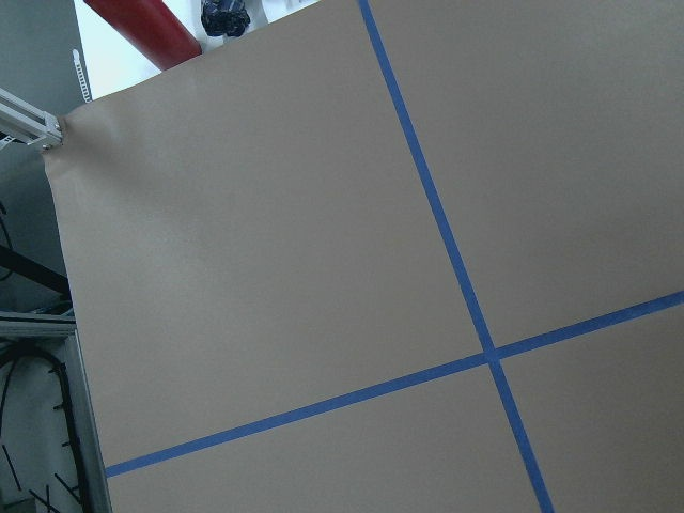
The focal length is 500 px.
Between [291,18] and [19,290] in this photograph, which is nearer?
[291,18]

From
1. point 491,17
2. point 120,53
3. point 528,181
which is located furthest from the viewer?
point 120,53

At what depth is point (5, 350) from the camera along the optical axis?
4.518ft

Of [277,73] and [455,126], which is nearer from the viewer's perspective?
[455,126]

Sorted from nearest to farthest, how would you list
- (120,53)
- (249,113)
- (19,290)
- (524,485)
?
(524,485)
(249,113)
(120,53)
(19,290)

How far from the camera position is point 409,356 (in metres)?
0.451

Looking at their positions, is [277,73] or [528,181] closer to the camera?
[528,181]

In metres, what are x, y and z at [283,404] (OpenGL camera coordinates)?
(-0.056, -0.137, -0.471)

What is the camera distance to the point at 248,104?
1.740 feet

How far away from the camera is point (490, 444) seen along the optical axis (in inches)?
16.72

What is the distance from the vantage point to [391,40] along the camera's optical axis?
50.4 centimetres

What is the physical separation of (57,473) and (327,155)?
1284 mm

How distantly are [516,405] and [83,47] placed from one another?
27.42 inches

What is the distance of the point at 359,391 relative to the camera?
457 millimetres

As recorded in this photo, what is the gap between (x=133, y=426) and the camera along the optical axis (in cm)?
50.2

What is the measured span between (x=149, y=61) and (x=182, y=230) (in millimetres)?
273

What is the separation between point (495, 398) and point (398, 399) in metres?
0.084

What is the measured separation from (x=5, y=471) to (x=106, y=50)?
49.07 inches

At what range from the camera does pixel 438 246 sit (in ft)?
1.512

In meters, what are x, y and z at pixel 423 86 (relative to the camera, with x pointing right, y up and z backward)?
(0.080, 0.170, -0.488)

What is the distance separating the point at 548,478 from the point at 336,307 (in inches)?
9.12

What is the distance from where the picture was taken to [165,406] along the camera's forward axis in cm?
49.8

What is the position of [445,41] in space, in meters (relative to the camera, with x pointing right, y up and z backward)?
(0.101, 0.216, -0.491)
